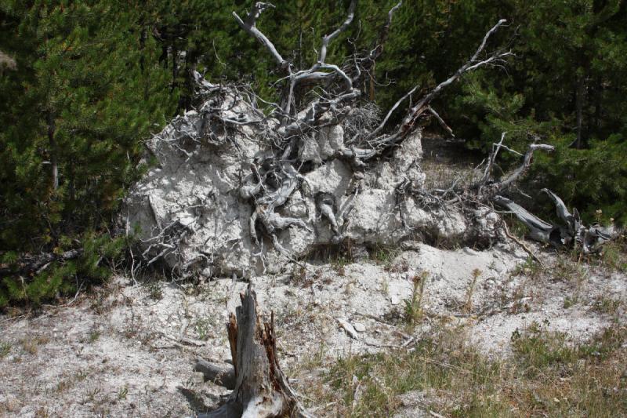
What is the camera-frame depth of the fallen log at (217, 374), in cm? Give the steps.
Opposite edges: (194, 369), (235, 378)
Actual size parallel to the image plane ≈ 33.0 cm
Size in pixels = √((235 - 194)² + (378 - 369)²) = 42 px
Focal length ≈ 620 px
Distance = focal length · actual size / size in pixels = 620 · 33.0 / 42 = 487.1 cm
